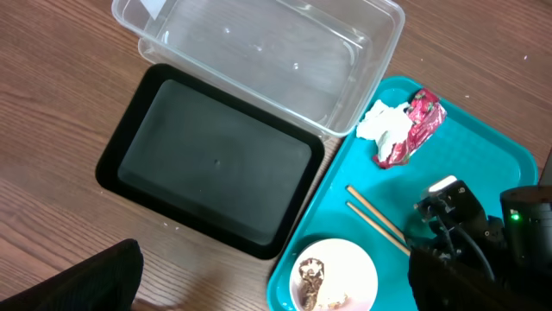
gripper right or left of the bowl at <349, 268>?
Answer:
left
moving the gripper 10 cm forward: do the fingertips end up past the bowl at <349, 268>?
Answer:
no
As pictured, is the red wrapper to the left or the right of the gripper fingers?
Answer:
right
